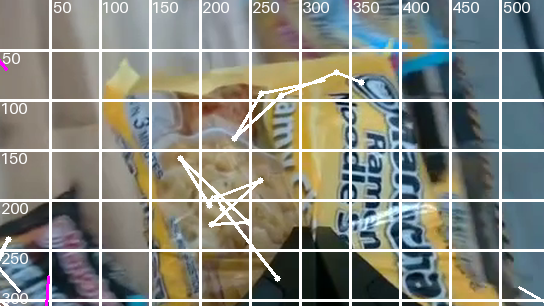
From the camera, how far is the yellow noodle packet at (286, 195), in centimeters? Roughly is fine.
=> The camera is 12 centimeters from the yellow noodle packet at (286, 195).
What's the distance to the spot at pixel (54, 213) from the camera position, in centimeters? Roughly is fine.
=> Approximately 28 centimeters.
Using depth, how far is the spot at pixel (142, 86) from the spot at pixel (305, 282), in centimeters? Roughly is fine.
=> I'd say 9 centimeters.
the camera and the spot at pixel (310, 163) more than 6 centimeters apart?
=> yes
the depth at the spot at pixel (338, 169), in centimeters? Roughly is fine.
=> I'd estimate 12 centimeters.
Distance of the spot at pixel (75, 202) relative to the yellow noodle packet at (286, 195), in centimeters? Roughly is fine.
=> roughly 23 centimeters
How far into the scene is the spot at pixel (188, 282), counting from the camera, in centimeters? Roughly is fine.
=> Somewhere near 11 centimeters.
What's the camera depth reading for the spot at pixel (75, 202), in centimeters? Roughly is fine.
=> Depth: 29 centimeters.
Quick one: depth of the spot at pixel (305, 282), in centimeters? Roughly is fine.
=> 7 centimeters or so.
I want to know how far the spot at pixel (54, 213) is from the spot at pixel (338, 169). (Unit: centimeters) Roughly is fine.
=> About 24 centimeters, straight-line.
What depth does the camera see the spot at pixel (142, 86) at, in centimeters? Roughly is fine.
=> The camera is 13 centimeters from the spot at pixel (142, 86).
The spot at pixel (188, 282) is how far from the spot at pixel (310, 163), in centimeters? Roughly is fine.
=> Around 5 centimeters.
